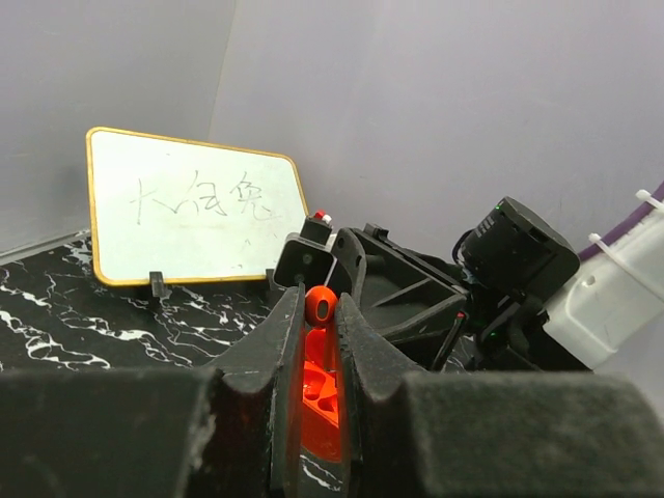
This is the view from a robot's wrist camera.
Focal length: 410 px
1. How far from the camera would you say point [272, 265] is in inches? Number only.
21.9
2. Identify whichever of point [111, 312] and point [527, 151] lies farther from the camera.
point [527, 151]
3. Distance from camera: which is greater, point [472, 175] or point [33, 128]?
point [472, 175]
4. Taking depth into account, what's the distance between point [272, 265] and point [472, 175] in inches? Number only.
12.4
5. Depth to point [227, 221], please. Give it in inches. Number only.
21.6
